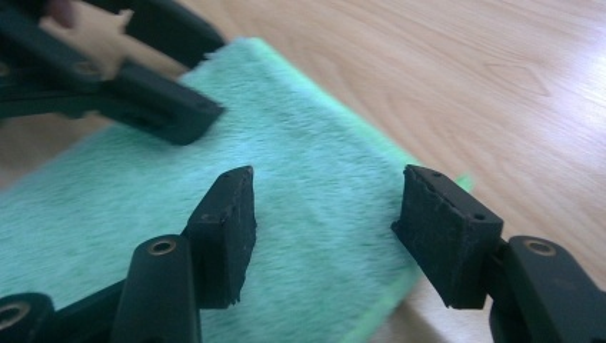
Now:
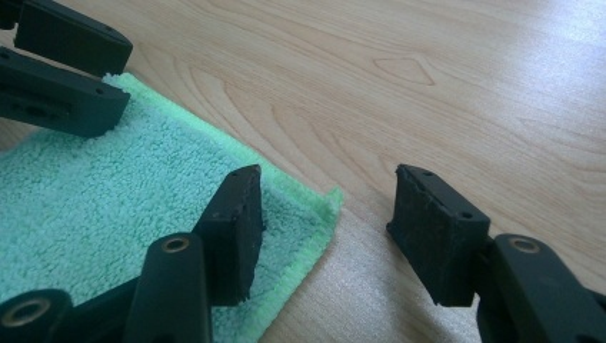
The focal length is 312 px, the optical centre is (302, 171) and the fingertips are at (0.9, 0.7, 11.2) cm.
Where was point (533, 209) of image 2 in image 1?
out of view
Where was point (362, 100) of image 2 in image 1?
[476, 101]
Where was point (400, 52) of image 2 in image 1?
[512, 59]
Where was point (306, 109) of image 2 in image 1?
[421, 102]
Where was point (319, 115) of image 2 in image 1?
[434, 109]
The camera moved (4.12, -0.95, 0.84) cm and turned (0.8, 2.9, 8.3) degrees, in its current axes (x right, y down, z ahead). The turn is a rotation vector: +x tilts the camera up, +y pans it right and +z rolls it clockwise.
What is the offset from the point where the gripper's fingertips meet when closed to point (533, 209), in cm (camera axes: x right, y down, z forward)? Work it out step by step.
Match in image 1: out of view, so can't triangulate
Estimated depth: about 10.9 cm
Right of the camera = (x - centre x) * depth / focal length = (533 - 302) * 10.9 / 312 = 8.1 cm
Down from the camera = (y - centre y) * depth / focal length = (209 - 171) * 10.9 / 312 = 1.3 cm
From the fingertips = (right, down, depth) - fingertips = (8.1, 1.3, 10.9) - (0.9, 0.7, 11.2) = (7.2, 0.6, -0.3) cm
Between the fingers? no
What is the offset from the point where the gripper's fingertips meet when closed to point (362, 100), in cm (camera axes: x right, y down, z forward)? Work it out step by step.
Match in image 1: (476, 101)
Lens distortion: small
Corrected for the turn = (476, 101) rotated by (-0.8, -2.9, -8.3) degrees = (444, 85)
Shift in x = 444 - 362 = 82 px
Pixels from centre = 444 - 302 = 142 px
Depth = (focal length * move right - pixels from centre * move ahead) / shift = (312 * 4.12 - 142 * 0.84) / 82 = (1285.44 - 119.28) / 82 = 1166.16 / 82 = 14.2 cm
Right of the camera = (x - centre x) * depth / focal length = (362 - 302) * 14.2 / 312 = 2.7 cm
Down from the camera = (y - centre y) * depth / focal length = (100 - 171) * 14.2 / 312 = -3.2 cm
From the fingertips = (right, down, depth) - fingertips = (2.7, -3.2, 14.2) - (0.9, 0.7, 11.2) = (1.8, -3.9, 3.0) cm
Between the fingers? no
